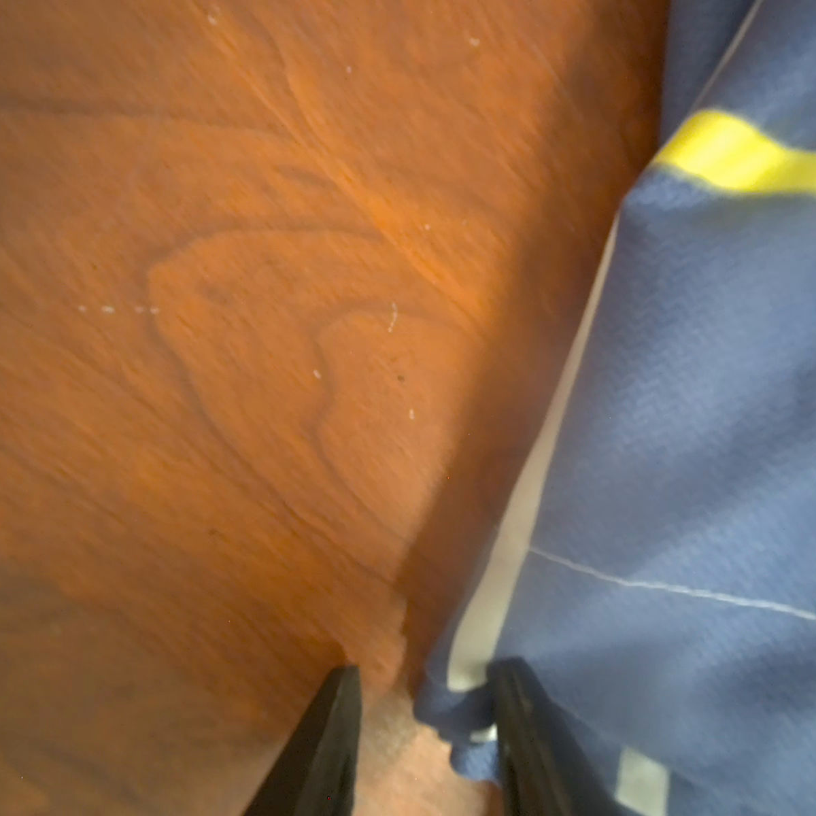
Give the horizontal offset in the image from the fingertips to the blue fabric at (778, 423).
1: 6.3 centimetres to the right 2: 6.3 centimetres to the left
1: 6.3 centimetres to the right
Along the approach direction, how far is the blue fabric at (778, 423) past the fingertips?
1.2 centimetres
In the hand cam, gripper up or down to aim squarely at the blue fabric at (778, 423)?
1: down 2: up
2: up
